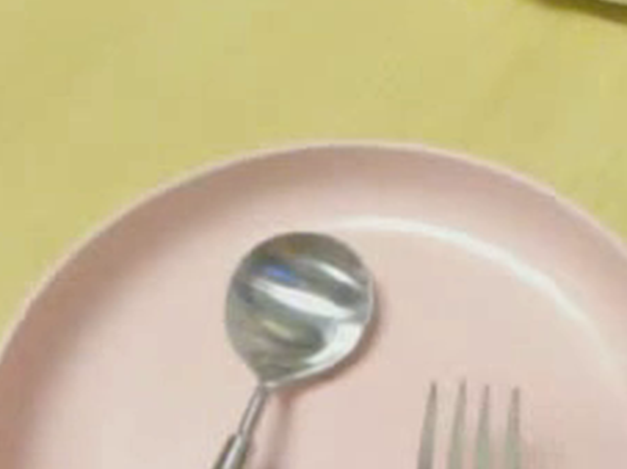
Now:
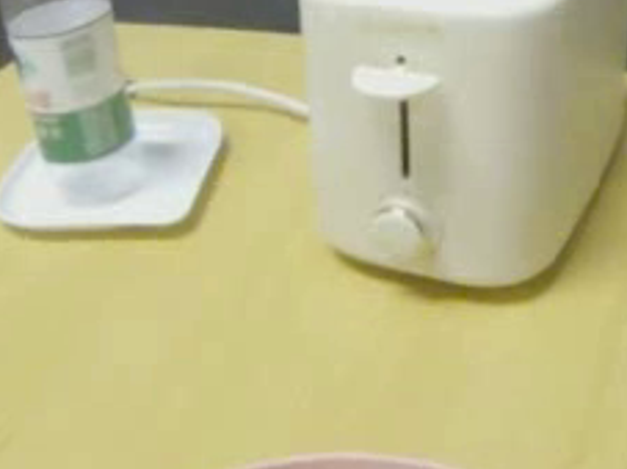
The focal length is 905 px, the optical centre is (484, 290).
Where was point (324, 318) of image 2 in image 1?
[430, 7]
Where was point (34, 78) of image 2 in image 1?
out of view
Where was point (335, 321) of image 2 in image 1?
[441, 12]
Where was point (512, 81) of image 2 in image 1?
out of view
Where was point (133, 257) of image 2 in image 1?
out of view
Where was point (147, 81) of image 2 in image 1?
out of view
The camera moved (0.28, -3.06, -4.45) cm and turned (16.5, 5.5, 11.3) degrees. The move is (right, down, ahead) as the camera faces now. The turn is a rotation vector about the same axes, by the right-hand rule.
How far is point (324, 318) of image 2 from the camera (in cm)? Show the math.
Match in image 1: (430, 7)
Lens distortion: too large to triangulate
Estimated depth ≈ 43.2 cm
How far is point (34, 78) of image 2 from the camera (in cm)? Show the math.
Match in image 1: out of view, so can't triangulate
Estimated depth ≈ 45.4 cm
